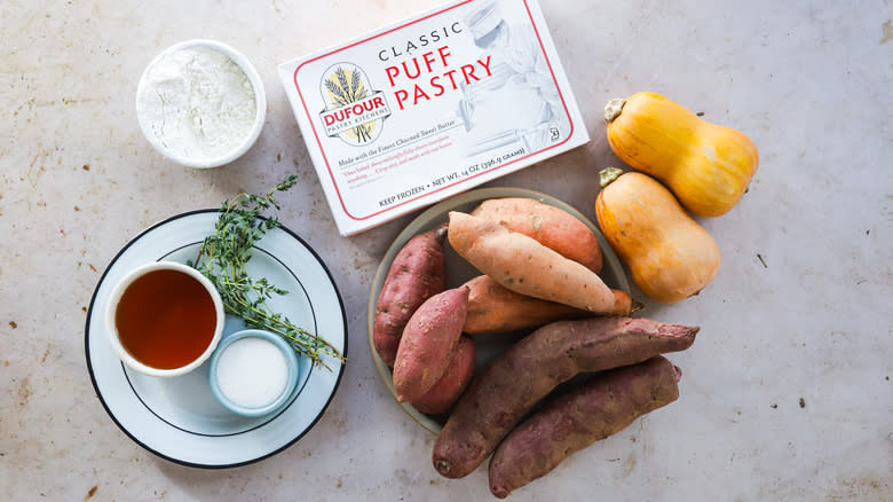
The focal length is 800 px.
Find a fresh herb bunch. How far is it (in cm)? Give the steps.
Position in the image: (247, 288)
Edges: (222, 205), (314, 363)
Apparent size = sqrt((314 - 222)^2 + (363 - 205)^2) = 183 px
Actual size ≈ 16.6 cm
Distance from the camera = focal length * actual size / apparent size = 800 * 16.6 / 183 = 72.6 cm
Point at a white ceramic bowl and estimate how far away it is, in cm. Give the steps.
Position in the image: (239, 146)
Edges: (157, 150), (253, 67)
Apparent size = sqrt((253 - 157)^2 + (150 - 67)^2) = 127 px
Actual size ≈ 11.6 cm
Distance from the camera = focal length * actual size / apparent size = 800 * 11.6 / 127 = 73.1 cm
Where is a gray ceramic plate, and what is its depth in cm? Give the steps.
Position in the image: (466, 273)
Edges: (372, 351), (569, 206)
Apparent size = sqrt((569 - 372)^2 + (351 - 206)^2) = 245 px
Actual size ≈ 23.5 cm
Distance from the camera = focal length * actual size / apparent size = 800 * 23.5 / 245 = 76.7 cm
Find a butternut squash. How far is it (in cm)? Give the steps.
Position in the image: (682, 151)
Edges: (605, 107), (745, 188)
Apparent size = sqrt((745 - 605)^2 + (188 - 107)^2) = 162 px
Actual size ≈ 15.3 cm
Distance from the camera = focal length * actual size / apparent size = 800 * 15.3 / 162 = 75.6 cm
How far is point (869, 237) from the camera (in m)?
0.833
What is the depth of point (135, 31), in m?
0.790
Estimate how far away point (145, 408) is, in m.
0.738
